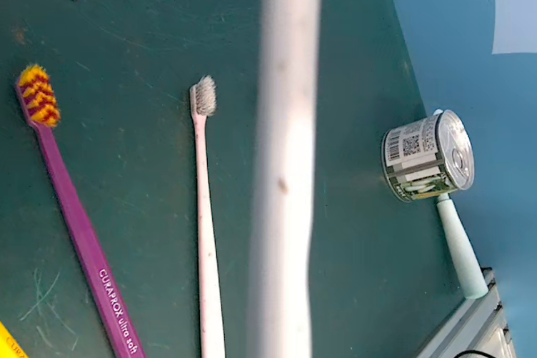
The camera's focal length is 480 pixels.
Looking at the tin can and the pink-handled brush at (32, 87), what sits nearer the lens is the pink-handled brush.
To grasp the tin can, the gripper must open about 8.7cm.
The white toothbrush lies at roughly 30.1cm from the camera.
